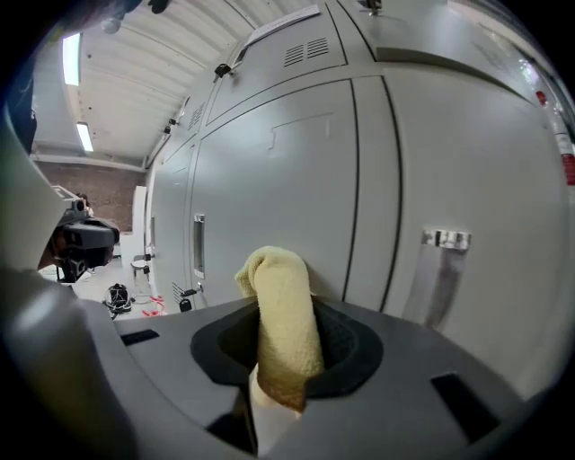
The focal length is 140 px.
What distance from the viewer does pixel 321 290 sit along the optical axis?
0.344 ft

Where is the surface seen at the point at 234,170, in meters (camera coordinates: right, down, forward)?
(-0.069, -0.073, 0.157)

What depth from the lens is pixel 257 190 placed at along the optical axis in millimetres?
138

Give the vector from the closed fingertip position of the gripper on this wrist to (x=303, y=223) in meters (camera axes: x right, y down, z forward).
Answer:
(0.019, -0.057, 0.007)

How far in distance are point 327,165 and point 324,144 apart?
0.068ft

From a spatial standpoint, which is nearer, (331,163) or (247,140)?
(331,163)

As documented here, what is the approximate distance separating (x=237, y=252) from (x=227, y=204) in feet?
0.20

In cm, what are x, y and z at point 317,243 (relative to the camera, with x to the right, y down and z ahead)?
(2.3, 1.3, 10.7)

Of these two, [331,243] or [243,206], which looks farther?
[243,206]

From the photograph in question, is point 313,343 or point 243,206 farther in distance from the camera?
point 243,206

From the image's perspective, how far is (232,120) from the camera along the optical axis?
16.6 centimetres

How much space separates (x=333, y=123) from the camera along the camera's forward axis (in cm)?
9.8

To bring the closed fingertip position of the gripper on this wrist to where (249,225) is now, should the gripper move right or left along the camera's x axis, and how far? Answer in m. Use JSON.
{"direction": "left", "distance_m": 0.035}

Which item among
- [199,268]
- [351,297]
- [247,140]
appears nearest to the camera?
[351,297]

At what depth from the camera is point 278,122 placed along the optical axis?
0.12 m

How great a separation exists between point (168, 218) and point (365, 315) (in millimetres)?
414

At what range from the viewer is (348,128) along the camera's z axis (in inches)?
3.66

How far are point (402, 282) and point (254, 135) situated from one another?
8.03 inches

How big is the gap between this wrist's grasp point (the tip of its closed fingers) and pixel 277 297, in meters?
0.03

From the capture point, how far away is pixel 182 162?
0.25m

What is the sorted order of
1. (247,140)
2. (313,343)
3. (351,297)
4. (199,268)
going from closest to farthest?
(313,343) < (351,297) < (247,140) < (199,268)

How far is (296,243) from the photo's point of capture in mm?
116

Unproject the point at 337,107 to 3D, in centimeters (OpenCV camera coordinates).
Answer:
(4.4, -11.0, 9.6)

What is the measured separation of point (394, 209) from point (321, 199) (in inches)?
2.17

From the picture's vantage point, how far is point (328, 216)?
0.10 meters

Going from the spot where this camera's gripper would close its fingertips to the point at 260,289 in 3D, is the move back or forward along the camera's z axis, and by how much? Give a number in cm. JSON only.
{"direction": "back", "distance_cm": 2.2}

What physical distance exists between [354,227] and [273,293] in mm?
72
